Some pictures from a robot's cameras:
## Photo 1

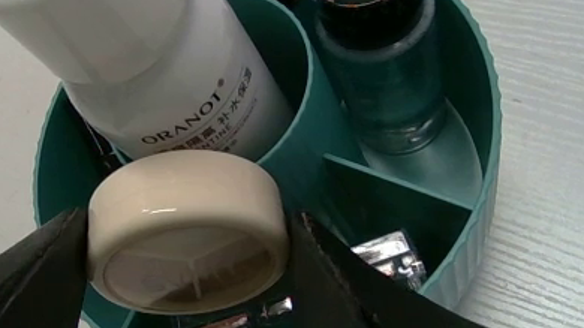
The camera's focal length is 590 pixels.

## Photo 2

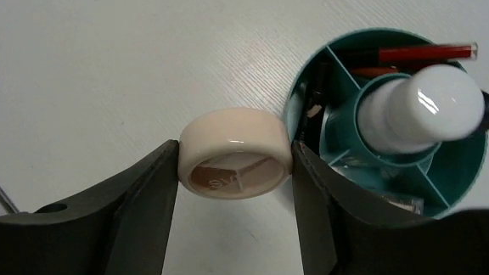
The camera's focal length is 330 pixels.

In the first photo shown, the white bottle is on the left.
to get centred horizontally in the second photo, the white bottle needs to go left.
